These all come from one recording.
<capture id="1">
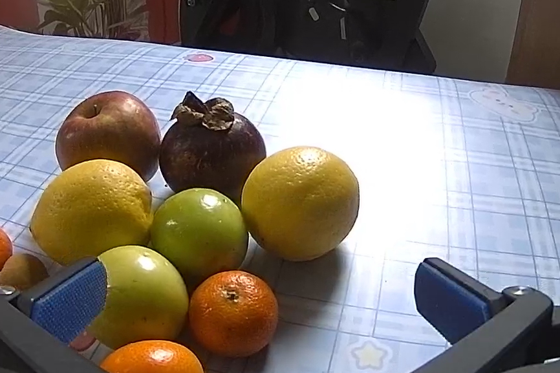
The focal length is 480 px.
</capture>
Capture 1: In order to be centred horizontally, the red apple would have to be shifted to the right.
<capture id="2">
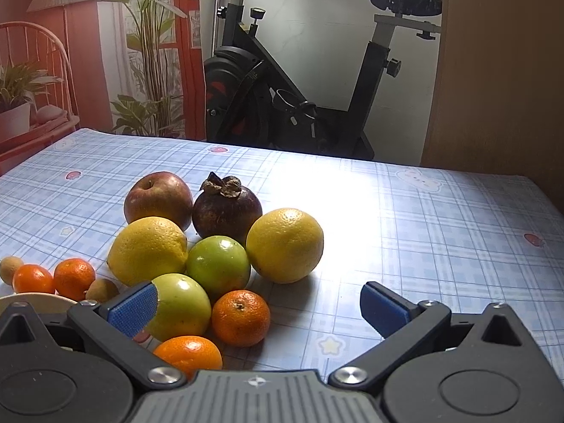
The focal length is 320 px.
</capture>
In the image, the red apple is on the left.
